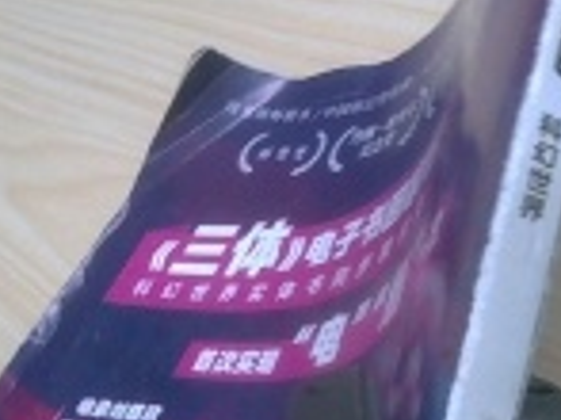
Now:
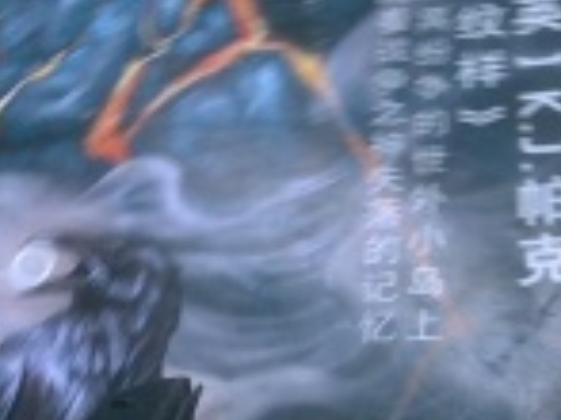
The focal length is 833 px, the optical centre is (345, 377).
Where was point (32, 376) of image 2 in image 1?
out of view
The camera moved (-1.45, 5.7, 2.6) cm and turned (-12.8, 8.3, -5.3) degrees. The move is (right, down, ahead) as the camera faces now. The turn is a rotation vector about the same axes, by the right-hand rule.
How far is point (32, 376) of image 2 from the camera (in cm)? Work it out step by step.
In image 1: out of view, so can't triangulate
Estimated depth ≈ 11.3 cm
